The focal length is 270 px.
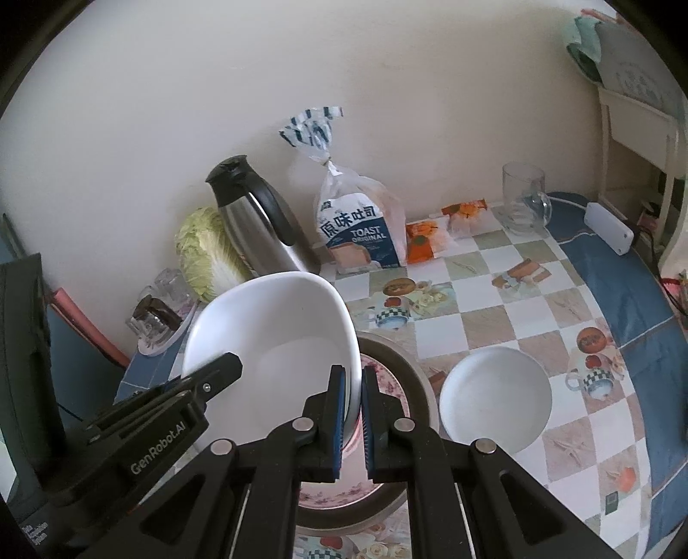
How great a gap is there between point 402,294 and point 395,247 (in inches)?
3.09

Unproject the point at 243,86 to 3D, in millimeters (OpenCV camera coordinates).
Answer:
(-198, -409, 344)

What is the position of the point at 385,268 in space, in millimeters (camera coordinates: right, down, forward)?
(64, -60, 458)

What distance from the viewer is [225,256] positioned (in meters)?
0.47

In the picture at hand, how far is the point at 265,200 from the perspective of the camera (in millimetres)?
343

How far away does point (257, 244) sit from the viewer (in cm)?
42.8

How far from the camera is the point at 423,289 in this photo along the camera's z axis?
39.9 cm

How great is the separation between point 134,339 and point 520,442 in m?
1.53

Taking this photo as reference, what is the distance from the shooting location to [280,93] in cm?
36.0

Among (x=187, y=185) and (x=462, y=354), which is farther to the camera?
(x=187, y=185)

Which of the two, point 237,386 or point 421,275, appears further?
point 421,275

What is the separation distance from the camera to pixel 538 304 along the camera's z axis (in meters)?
0.30

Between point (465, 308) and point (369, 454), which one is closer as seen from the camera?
point (369, 454)

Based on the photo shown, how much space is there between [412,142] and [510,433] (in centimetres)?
48.5

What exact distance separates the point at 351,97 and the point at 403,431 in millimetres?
498

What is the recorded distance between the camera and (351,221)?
15.38 inches

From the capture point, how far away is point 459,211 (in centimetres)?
43.6

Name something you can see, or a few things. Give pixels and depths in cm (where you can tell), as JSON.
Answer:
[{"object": "clear glass mug", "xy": [525, 198]}, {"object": "smaller round white bowl", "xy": [493, 400], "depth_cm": 23.6}]
